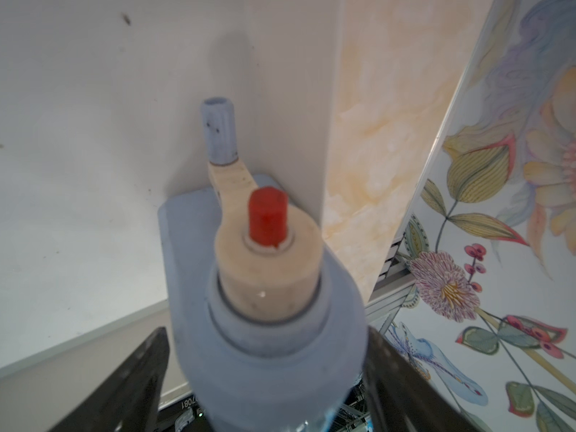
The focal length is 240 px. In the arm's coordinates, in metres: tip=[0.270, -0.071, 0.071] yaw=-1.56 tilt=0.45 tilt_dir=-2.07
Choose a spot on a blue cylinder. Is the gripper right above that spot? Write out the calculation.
Blue cylinder: pixel (215, 107)
Where the gripper would land: (226, 237)
Offset right in the image ≈ -0.001 m
Offset up in the image ≈ 0.074 m
Image right, in the arm's axes = (cos(yaw), sin(yaw)) = (cos(-1.56), sin(-1.56)) = (0.011, -1.000)
Image up, in the arm's axes = (-sin(yaw), cos(yaw)) = (1.000, 0.011)
Move = offset right × image right + offset up × image up = -0.001 × (0.011, -1.000) + 0.074 × (1.000, 0.011) = (0.074, 0.002) m
Target = tip + move = (0.270, -0.071) + (0.074, 0.002) = (0.344, -0.069) m
Distance to move = √(0.074² + 0.002²) = 0.074 m
Lined up (within 0.02 m)? 0.074 ≥ 0.02, so no
